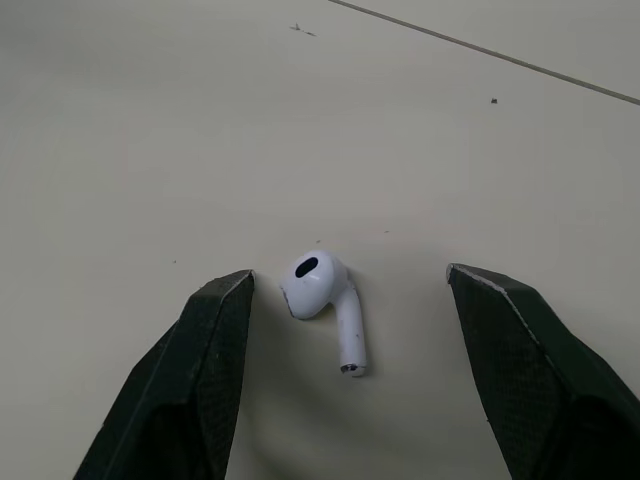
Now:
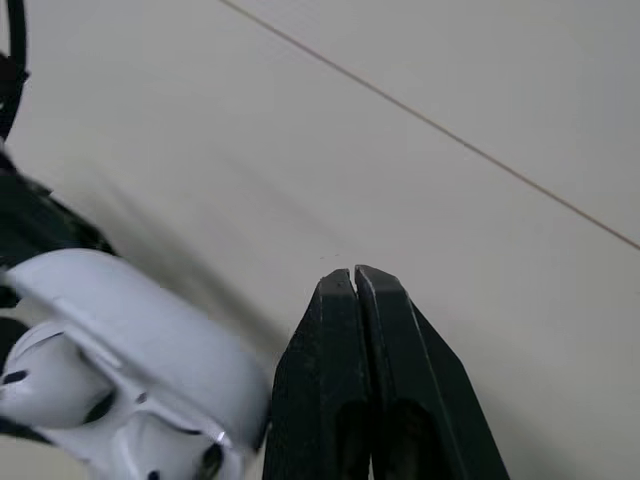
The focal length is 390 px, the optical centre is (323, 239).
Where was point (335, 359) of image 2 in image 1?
on the gripper
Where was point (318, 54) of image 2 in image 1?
out of view
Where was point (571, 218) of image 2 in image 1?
out of view
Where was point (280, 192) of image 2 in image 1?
out of view
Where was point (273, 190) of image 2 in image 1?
out of view
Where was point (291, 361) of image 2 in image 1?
on the gripper
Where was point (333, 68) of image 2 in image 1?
out of view
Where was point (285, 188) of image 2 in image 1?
out of view
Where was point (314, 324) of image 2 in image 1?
on the gripper
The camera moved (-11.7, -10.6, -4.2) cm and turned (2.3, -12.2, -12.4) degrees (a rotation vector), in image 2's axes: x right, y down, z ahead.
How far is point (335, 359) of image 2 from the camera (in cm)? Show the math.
Same point in image 1: it moves with the camera, so can't triangulate
Estimated depth ~ 6.3 cm
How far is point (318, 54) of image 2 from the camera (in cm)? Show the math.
Same point in image 1: out of view, so can't triangulate
Estimated depth ~ 32.2 cm
